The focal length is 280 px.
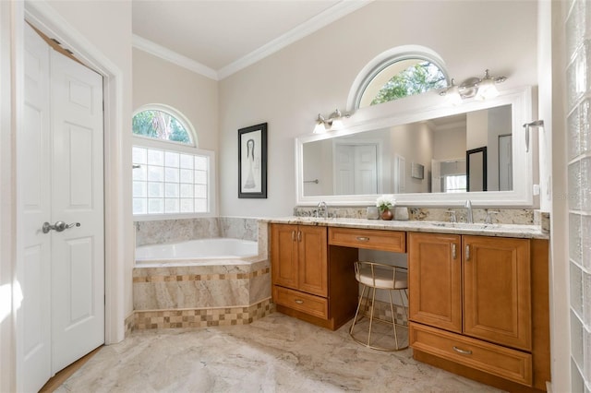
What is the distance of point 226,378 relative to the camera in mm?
1749

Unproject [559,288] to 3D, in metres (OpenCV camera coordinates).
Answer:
(1.13, 0.39, 1.21)

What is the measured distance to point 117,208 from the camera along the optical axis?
2232 mm

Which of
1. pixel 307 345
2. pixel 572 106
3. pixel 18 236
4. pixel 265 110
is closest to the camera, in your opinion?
pixel 572 106

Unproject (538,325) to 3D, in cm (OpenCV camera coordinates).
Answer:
(126, 67, 146)

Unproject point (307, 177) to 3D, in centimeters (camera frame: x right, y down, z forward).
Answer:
(14, -21, 317)

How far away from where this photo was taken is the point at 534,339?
147 centimetres

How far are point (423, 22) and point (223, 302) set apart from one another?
2967mm

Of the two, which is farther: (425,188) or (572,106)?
(425,188)

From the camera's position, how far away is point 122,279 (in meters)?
2.25

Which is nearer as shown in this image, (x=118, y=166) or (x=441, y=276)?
(x=441, y=276)

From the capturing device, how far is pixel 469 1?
2141mm

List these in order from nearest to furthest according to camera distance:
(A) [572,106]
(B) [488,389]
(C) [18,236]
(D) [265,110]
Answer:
(A) [572,106] < (C) [18,236] < (B) [488,389] < (D) [265,110]

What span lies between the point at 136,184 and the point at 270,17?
249cm

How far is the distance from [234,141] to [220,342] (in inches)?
105

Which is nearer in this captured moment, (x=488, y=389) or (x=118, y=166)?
(x=488, y=389)

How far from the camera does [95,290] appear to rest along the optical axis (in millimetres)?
2113

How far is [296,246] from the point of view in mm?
2539

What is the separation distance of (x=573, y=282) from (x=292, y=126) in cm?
275

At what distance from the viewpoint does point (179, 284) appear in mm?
2498

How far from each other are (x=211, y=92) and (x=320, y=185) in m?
2.38

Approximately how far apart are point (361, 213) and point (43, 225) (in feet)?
7.84

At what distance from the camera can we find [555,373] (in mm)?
1246
